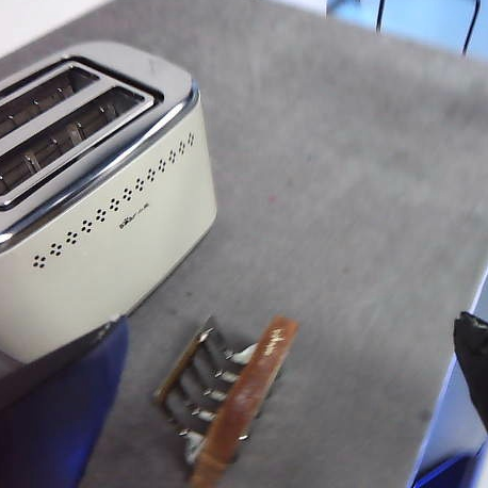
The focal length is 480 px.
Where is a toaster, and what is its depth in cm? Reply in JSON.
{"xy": [80, 190], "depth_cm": 33.8}
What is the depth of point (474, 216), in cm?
57.1
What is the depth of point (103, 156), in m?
0.353
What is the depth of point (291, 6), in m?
0.914
